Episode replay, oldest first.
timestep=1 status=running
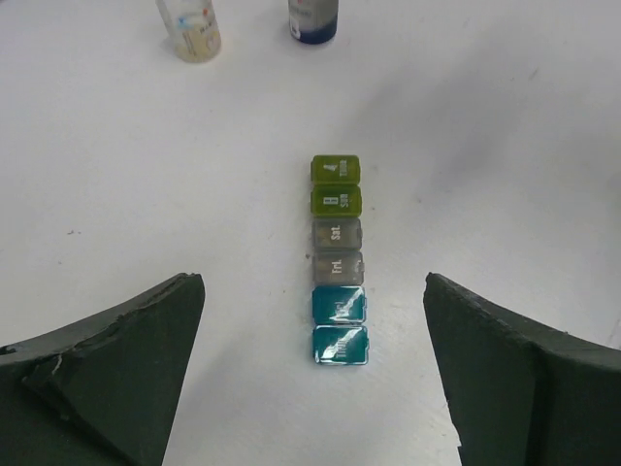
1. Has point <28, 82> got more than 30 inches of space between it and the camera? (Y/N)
N
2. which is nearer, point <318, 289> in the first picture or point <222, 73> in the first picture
Point <318, 289> in the first picture
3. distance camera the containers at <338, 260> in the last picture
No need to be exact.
12 inches
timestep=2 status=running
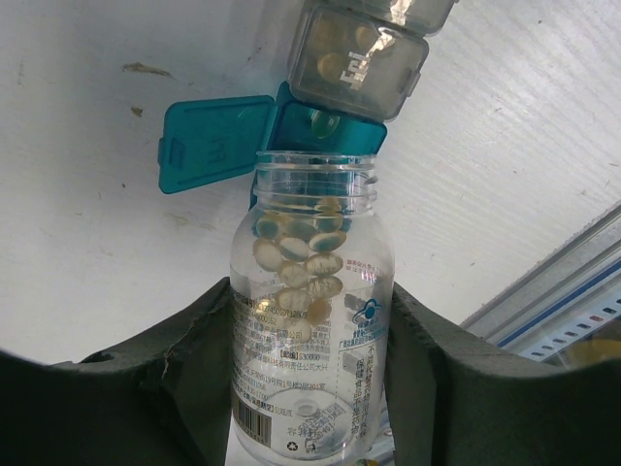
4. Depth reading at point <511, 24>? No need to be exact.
5 inches
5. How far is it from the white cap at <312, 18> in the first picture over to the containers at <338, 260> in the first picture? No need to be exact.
10 inches
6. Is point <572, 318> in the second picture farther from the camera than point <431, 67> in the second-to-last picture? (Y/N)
N
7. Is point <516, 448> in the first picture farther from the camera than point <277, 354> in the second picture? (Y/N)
N
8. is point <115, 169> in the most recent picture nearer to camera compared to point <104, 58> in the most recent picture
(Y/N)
N
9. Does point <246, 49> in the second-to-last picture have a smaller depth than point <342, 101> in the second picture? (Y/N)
N
